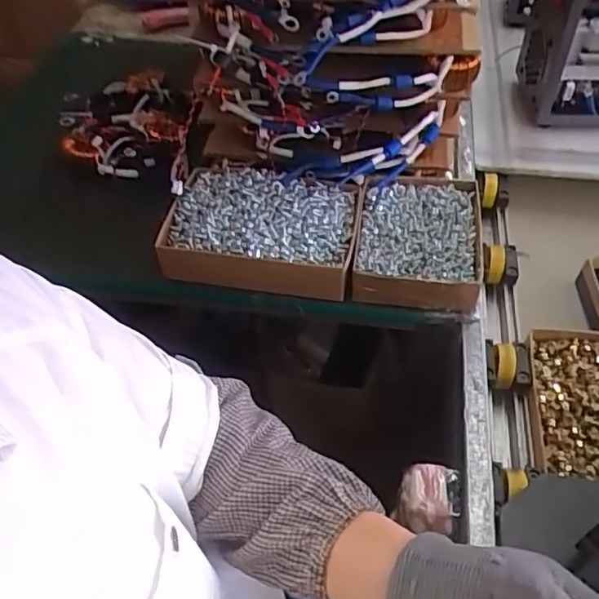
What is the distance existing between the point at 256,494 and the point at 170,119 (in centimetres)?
56.9

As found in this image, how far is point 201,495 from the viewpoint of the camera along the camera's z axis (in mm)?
402

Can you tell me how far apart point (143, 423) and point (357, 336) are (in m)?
0.68

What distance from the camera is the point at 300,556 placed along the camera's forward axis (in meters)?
0.36

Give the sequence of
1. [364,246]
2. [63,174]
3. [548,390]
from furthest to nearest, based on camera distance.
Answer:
[63,174] → [364,246] → [548,390]

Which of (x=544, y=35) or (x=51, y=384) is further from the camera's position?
(x=544, y=35)

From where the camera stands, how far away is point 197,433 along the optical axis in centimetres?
40.4

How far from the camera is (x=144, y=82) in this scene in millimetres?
856

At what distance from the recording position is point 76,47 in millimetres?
1018

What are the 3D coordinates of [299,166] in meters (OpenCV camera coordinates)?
(0.000, -0.156, 0.682)

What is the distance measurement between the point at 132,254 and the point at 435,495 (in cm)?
54.2

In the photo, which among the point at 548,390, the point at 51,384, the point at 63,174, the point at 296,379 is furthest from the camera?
the point at 296,379

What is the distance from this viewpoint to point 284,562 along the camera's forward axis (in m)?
0.36

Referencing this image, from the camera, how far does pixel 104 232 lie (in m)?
0.82

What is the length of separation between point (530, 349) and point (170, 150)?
0.52m

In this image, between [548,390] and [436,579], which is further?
[548,390]

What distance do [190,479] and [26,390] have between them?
15.4 cm

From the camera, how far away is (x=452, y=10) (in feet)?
1.95

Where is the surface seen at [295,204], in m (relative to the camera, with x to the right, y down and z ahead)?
(-0.004, -0.107, 0.654)

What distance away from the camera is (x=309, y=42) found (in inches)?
23.21

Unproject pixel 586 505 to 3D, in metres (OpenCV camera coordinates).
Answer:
(0.225, 0.162, 0.455)

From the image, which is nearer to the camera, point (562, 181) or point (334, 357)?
point (562, 181)

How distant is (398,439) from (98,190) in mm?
589
